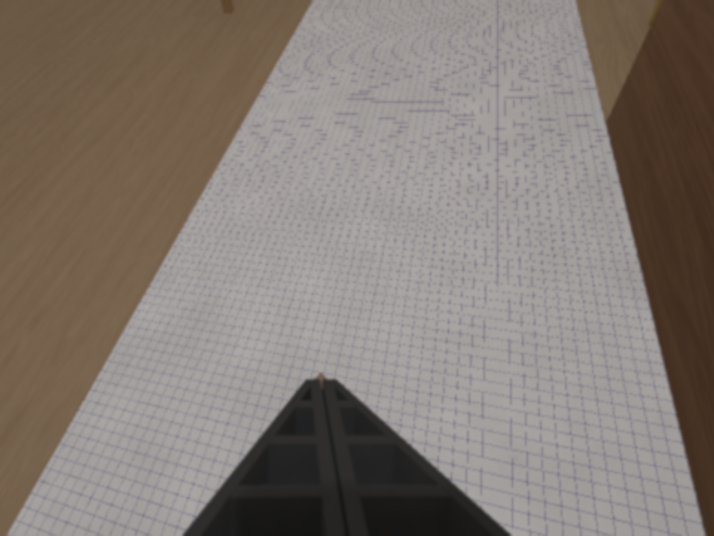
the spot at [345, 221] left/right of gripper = right
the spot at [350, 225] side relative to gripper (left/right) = right
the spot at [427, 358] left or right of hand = right
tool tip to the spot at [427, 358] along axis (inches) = 9.1
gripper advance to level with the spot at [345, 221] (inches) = 15.0
